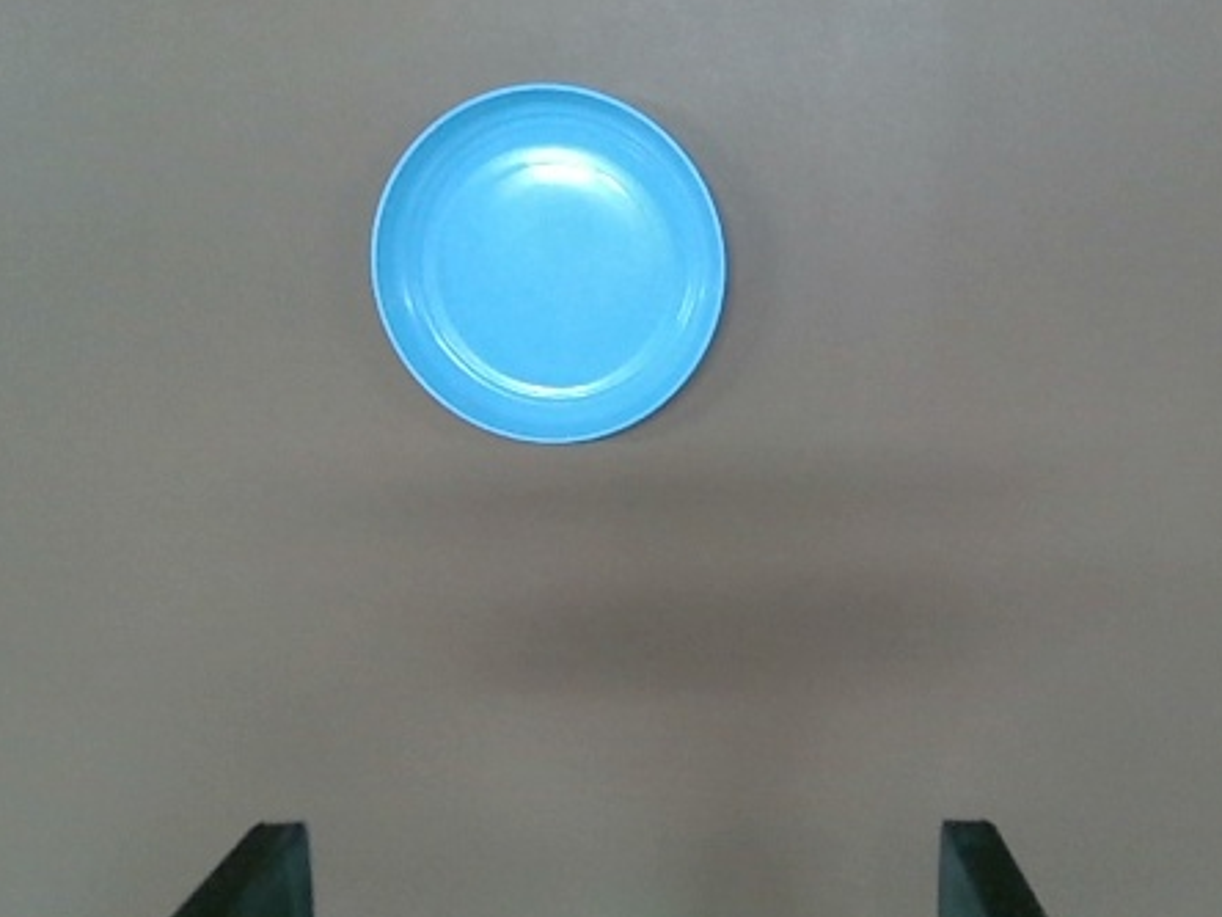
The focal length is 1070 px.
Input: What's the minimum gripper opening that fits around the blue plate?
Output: 199 millimeters
